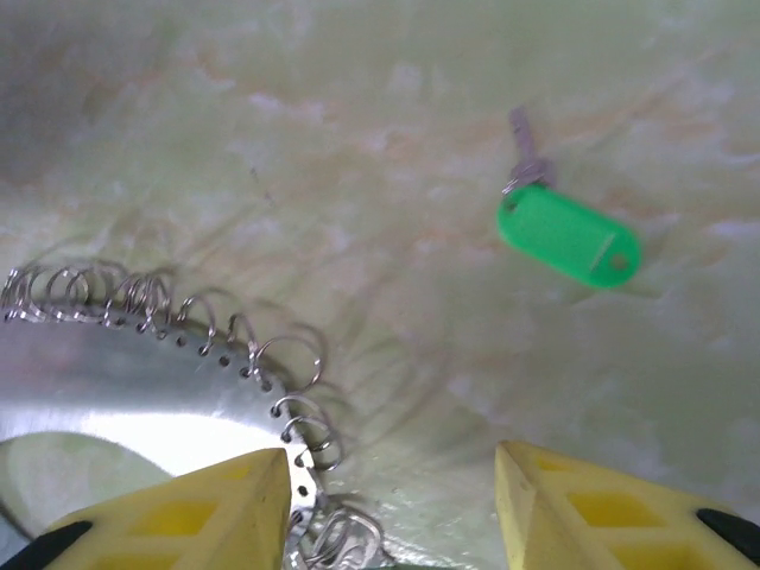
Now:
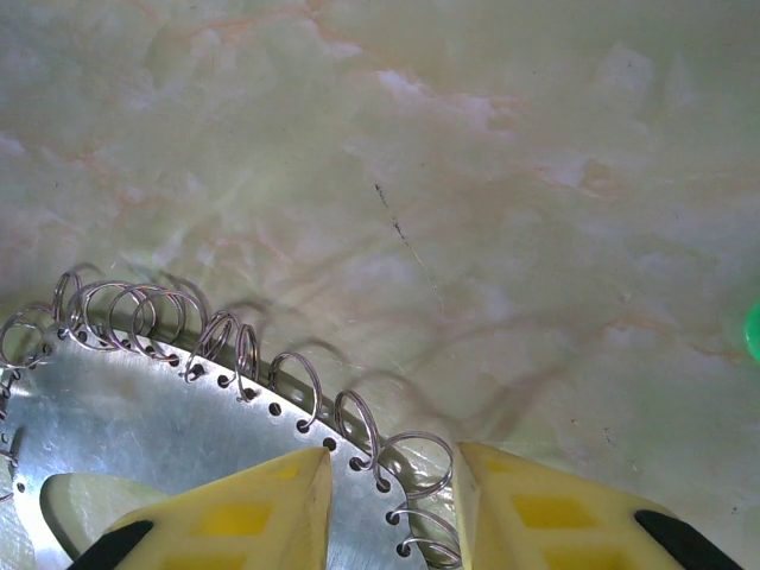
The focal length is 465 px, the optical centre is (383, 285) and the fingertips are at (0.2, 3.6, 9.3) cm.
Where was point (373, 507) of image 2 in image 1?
[260, 405]
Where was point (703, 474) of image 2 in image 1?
[493, 334]
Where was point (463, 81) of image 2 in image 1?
[305, 94]
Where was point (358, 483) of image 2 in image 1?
[247, 389]
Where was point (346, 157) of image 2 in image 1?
[229, 154]
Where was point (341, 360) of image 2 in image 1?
[232, 300]
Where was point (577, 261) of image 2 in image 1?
[390, 200]
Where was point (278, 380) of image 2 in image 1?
[184, 322]
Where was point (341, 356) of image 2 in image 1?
[232, 297]
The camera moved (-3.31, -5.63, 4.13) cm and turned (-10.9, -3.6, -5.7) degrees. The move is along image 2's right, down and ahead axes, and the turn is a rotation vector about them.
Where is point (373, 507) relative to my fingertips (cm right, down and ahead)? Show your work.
In image 1: (260, 405)
Lens distortion: small
Corrected for the turn = (260, 405) rotated by (10.9, 3.6, 5.7) degrees = (287, 302)
Disparity in y = 302 − 507 = -205 px
Pixels from centre = 302 − 285 = 17 px
Depth = (focal length × move down − pixels from centre × move ahead) / disparity = (465 × (-5.63) − 17 × 4.13) / (-205) = (-2617.95 − 70.21) / (-205) = -2688.16 / (-205) = 13.1 cm
Right of the camera = (x − centre x) × depth / focal length = (373 − 383) × 13.1 / 465 = -0.3 cm
Down from the camera = (y − centre y) × depth / focal length = (507 − 285) × 13.1 / 465 = 6.3 cm
From the fingertips = (right, down, depth) − fingertips = (-0.3, 6.3, 13.1) − (0.2, 3.6, 9.3) = (-0.5, 2.7, 3.8) cm
Between the fingers? no
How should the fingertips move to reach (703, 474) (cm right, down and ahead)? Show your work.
In image 1: (493, 334)
Lens distortion: small
Corrected for the turn = (493, 334) rotated by (10.9, 3.6, 5.7) degrees = (523, 258)
Disparity in y = 258 − 474 = -216 px
Pixels from centre = 258 − 285 = -27 px
Depth = (focal length × move down − pixels from centre × move ahead) / disparity = (465 × (-5.63) − (-27) × 4.13) / (-216) = (-2617.95 − (-111.51)) / (-216) = -2506.44 / (-216) = 11.6 cm
Right of the camera = (x − centre x) × depth / focal length = (703 − 383) × 11.6 / 465 = 8.0 cm
Down from the camera = (y − centre y) × depth / focal length = (474 − 285) × 11.6 / 465 = 4.7 cm
From the fingertips = (right, down, depth) − fingertips = (8.0, 4.7, 11.6) − (0.2, 3.6, 9.3) = (7.8, 1.1, 2.3) cm
Between the fingers? no
